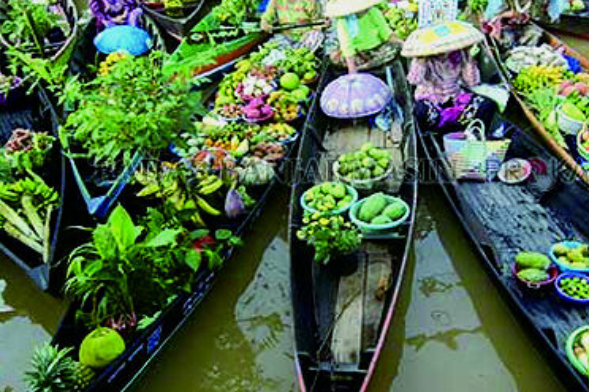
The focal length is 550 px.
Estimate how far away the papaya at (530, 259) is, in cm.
524.6
